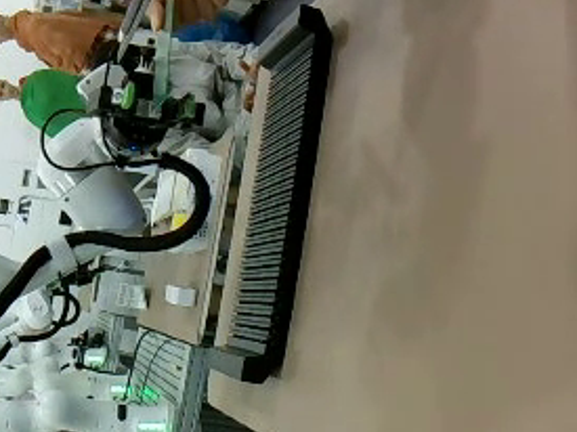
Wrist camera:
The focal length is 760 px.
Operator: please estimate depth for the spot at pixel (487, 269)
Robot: about 545 millimeters
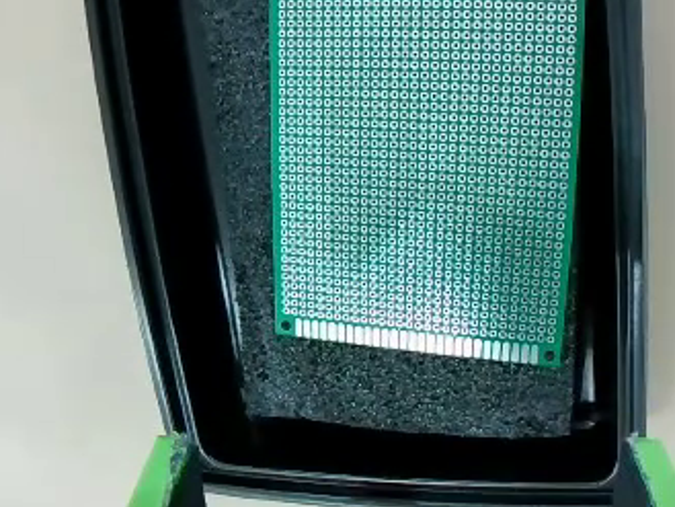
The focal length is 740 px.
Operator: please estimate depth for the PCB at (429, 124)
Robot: about 184 millimeters
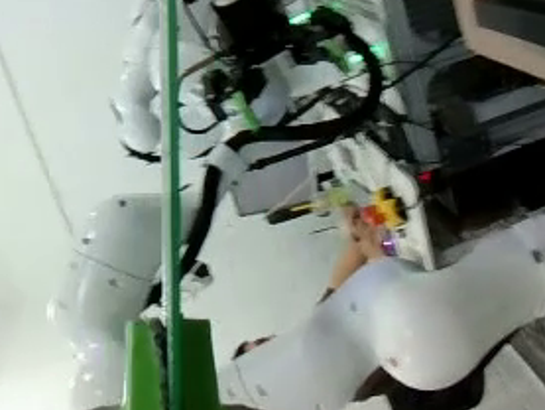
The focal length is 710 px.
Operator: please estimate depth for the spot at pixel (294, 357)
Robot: about 770 millimeters
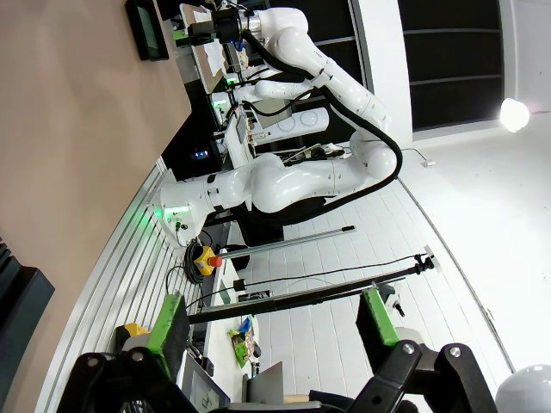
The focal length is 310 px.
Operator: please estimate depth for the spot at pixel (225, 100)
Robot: about 1876 millimeters
